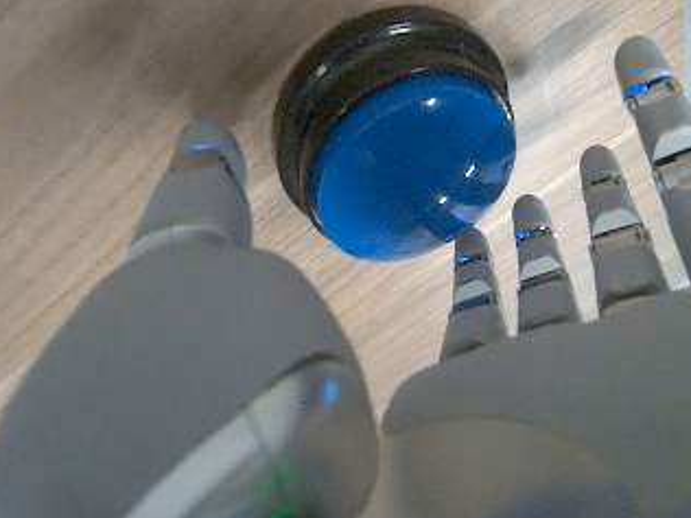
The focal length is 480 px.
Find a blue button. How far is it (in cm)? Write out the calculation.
Position in the image: (414, 167)
Edge pixels: (336, 244), (489, 91)
Span in the image = √((489 − 336)² + (244 − 91)²) = 216 px
Real span ≈ 6.9 cm
Distance = focal length × real span / span in the image = 480 × 6.9 / 216 = 15.3 cm
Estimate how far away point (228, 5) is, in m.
0.135
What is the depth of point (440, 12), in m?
0.158
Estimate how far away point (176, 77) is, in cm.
14.3
